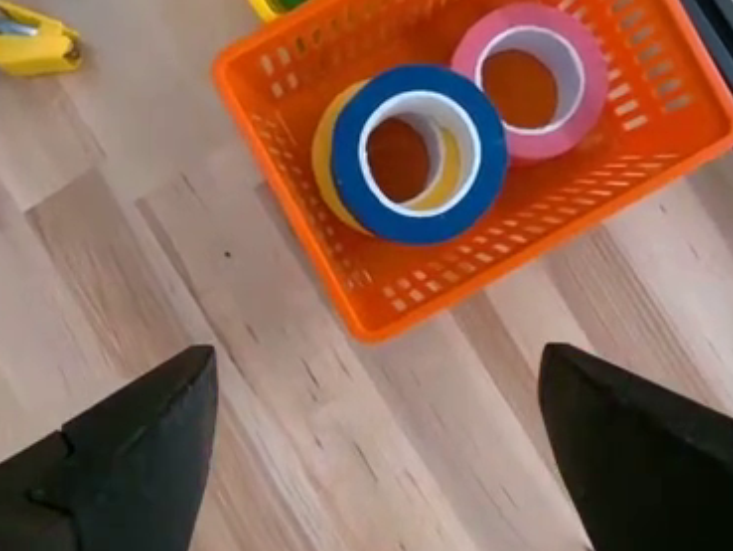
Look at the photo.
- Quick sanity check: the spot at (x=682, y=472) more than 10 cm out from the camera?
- No
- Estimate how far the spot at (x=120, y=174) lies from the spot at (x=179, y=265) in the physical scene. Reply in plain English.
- Looks like 4.8 cm.
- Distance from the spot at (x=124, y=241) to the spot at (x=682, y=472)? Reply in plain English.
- The distance is about 24.6 cm.
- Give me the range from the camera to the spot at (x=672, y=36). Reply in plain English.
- Around 22.5 cm.
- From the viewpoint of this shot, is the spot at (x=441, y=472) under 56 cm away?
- Yes
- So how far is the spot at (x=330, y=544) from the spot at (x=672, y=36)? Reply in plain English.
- Around 23.8 cm, point to point.
